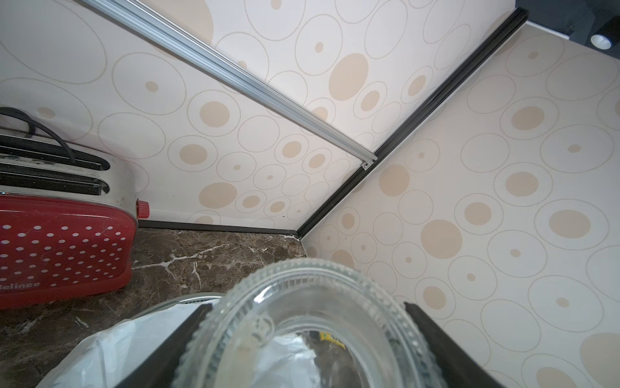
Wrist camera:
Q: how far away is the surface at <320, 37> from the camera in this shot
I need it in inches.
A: ~17.1 in
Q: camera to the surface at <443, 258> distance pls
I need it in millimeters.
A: ~621 mm
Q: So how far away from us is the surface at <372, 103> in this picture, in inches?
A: ~24.4 in
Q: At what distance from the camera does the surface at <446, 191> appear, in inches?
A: ~25.5 in
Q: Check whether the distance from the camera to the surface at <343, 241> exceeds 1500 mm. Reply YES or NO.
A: NO
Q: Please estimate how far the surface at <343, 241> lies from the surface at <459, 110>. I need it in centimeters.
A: ~55.9 cm
